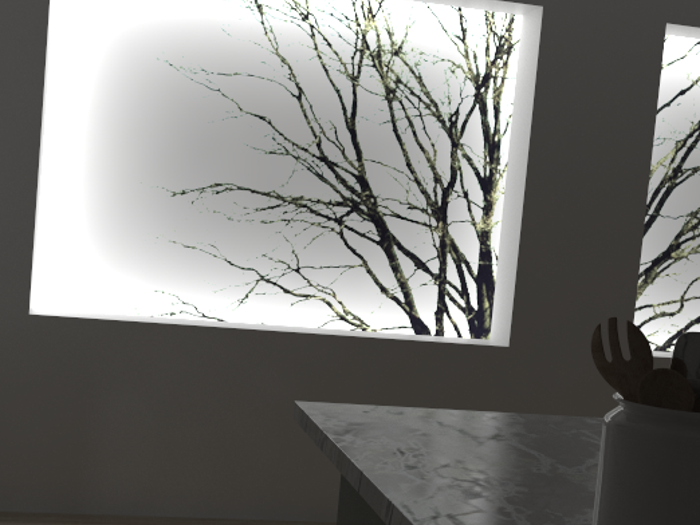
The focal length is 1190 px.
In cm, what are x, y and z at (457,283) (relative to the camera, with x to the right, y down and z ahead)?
(44, 9, 481)

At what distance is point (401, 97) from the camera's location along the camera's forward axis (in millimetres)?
4724

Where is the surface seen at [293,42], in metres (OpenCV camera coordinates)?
(-0.22, -0.85, 4.63)

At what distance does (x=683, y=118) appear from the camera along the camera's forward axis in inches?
196

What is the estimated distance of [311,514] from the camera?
4.32 metres

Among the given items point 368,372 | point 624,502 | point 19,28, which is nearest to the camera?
point 624,502

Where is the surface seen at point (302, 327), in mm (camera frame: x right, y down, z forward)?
(-179, 246, 4482)

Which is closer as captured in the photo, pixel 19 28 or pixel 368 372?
pixel 19 28

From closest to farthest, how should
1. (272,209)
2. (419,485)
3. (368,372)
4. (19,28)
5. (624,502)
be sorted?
(624,502) → (419,485) → (19,28) → (368,372) → (272,209)

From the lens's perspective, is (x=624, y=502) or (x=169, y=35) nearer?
(x=624, y=502)

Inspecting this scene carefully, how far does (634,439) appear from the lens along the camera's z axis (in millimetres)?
1286

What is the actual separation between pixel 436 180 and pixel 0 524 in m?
2.11

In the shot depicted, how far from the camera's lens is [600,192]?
448 centimetres

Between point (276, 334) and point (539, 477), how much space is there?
244 cm

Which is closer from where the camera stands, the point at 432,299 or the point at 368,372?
the point at 368,372

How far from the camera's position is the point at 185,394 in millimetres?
4204

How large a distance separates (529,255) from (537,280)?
0.10m

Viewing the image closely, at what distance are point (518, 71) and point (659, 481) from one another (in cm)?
349

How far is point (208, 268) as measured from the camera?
460cm

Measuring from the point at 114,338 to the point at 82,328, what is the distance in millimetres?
114

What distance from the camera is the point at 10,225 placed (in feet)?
13.3

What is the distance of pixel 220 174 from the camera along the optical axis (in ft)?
15.1

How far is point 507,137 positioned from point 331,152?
72cm
